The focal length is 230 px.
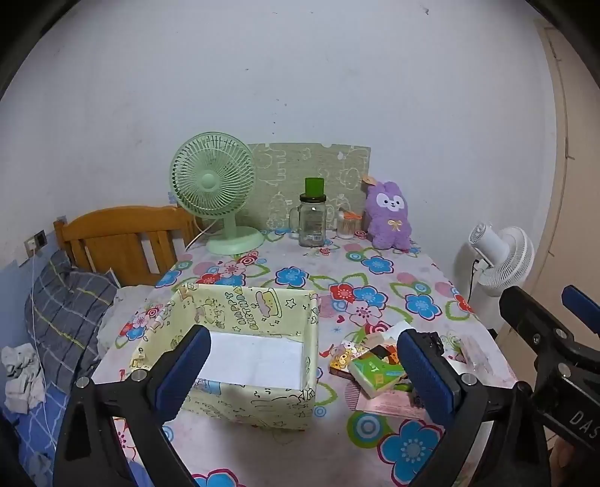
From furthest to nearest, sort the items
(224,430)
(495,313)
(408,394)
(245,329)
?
(495,313), (245,329), (408,394), (224,430)

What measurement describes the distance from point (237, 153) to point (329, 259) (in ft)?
1.12

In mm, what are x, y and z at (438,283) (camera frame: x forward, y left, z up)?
(490, -329, -52)

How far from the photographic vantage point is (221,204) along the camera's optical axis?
0.51 metres

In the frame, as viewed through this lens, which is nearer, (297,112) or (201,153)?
(201,153)

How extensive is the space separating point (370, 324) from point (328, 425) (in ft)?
0.65

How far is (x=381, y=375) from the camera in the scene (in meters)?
0.24

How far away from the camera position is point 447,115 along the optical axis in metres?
0.56

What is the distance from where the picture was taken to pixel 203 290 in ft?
1.02

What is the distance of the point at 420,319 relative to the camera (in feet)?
1.27

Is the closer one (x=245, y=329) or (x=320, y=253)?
(x=245, y=329)

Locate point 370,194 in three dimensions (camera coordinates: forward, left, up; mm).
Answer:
(670, -209, 209)

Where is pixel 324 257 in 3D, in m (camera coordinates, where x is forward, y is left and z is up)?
(0.598, -0.056, 0.012)

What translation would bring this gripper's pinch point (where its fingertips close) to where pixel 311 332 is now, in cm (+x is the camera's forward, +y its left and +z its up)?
(11.1, -0.9, -4.1)

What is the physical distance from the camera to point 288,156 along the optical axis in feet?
2.18

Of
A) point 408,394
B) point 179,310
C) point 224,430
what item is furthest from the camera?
point 179,310

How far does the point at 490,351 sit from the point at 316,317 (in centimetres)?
34.0

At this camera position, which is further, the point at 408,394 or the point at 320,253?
the point at 320,253

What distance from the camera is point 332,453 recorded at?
0.626 ft

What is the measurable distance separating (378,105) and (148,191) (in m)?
0.85

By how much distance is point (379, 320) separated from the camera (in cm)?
39.0

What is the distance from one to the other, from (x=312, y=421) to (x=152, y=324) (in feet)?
0.75

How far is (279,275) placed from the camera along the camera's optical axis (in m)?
0.52

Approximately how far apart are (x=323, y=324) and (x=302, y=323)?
0.254 feet

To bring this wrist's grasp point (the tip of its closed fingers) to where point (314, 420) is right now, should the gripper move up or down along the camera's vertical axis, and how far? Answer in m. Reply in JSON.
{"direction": "down", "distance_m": 0.158}

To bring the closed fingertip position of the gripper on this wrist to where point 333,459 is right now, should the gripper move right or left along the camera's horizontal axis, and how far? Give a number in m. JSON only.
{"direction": "right", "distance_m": 0.034}

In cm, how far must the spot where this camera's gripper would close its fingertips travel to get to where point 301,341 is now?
22.0
